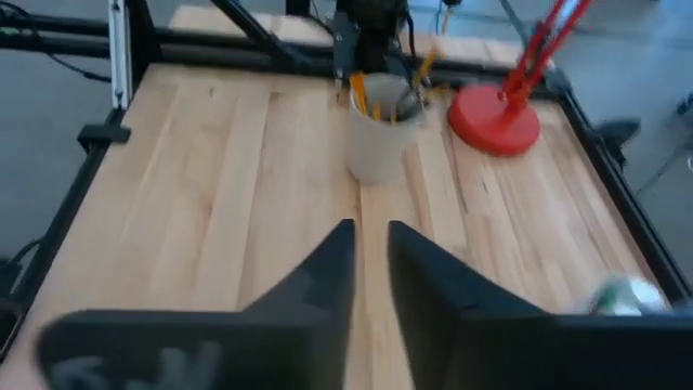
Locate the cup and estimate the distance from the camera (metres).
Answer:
[381, 135], 0.387 metres

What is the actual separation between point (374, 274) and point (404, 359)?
0.09 m

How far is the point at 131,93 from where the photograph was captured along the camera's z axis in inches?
20.18

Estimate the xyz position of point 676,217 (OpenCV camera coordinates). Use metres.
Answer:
(1.599, 0.097, 1.673)

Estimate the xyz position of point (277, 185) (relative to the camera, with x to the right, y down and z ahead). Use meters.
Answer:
(-0.085, -0.015, 0.457)

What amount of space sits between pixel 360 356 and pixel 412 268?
307 millimetres

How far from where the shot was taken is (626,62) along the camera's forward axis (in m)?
2.48

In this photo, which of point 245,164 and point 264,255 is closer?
point 264,255

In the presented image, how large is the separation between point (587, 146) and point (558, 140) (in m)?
0.05

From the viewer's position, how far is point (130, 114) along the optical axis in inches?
19.46

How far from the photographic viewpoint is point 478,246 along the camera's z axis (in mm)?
445

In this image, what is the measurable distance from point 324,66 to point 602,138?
0.47 meters

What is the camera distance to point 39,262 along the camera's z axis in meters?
0.36

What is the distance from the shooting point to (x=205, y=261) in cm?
38.7

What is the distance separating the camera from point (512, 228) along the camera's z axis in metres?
0.47

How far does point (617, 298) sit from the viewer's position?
0.33 meters

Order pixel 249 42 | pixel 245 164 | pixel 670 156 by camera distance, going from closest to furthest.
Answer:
pixel 245 164, pixel 249 42, pixel 670 156

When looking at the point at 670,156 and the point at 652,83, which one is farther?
the point at 652,83
